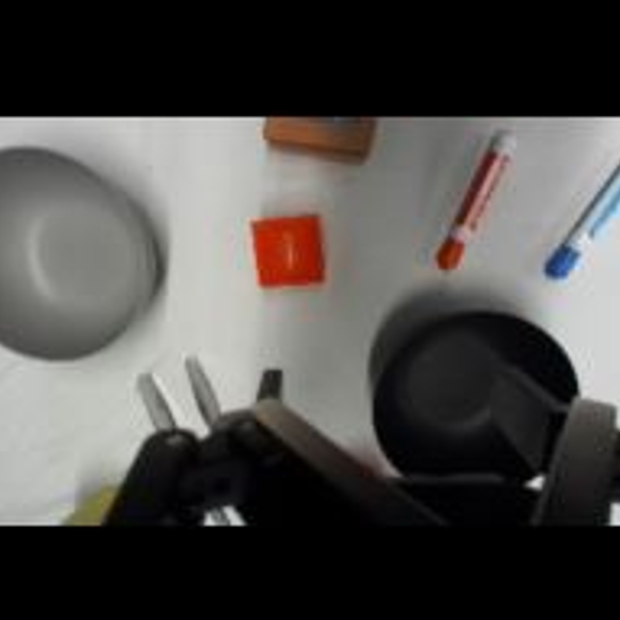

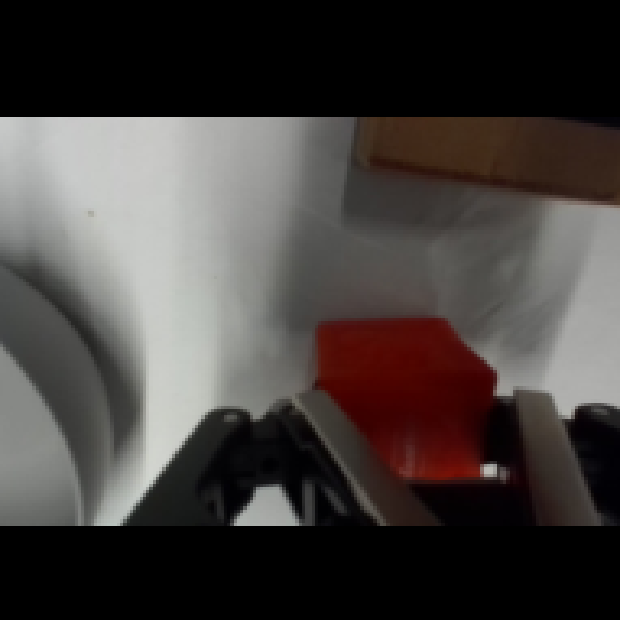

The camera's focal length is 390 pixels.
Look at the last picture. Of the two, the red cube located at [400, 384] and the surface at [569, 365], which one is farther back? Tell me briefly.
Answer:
The surface at [569, 365] is deeper.
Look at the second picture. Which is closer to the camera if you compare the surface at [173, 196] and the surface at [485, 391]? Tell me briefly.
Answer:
Going with the surface at [485, 391].
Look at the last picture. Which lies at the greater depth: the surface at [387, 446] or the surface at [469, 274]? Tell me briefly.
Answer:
The surface at [469, 274] is more distant.
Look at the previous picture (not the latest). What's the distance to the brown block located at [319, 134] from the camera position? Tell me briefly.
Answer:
Estimated at 323 millimeters.
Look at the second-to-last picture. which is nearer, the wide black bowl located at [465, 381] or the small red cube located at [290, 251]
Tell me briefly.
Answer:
Looks like the small red cube.
